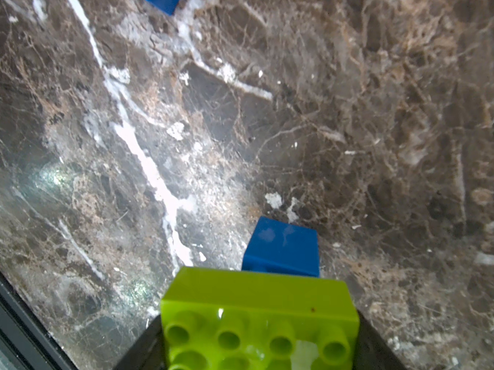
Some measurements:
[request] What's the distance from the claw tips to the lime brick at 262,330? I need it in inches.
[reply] 0.7 in.
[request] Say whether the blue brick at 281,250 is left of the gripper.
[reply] No.
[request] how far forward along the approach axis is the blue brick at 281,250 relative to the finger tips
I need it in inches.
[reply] 0.9 in.
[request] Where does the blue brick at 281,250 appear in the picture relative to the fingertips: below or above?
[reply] Above.
